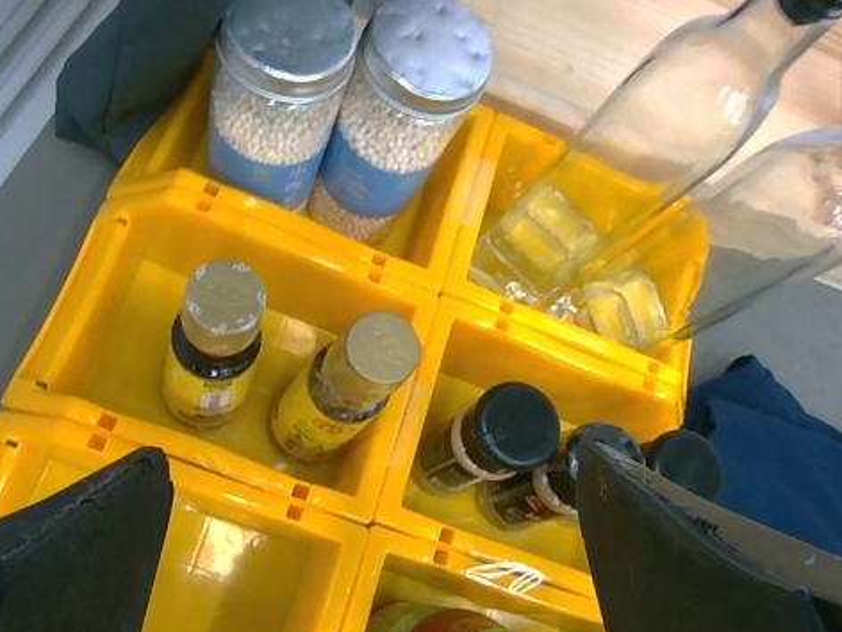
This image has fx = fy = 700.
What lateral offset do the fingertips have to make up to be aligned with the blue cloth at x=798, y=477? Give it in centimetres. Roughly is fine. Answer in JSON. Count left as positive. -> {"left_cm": -27}
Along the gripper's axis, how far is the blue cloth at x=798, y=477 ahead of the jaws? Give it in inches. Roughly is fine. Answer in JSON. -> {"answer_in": 6}
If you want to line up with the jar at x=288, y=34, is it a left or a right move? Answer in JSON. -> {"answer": "left"}
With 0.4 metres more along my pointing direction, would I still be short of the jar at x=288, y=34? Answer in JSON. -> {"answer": false}
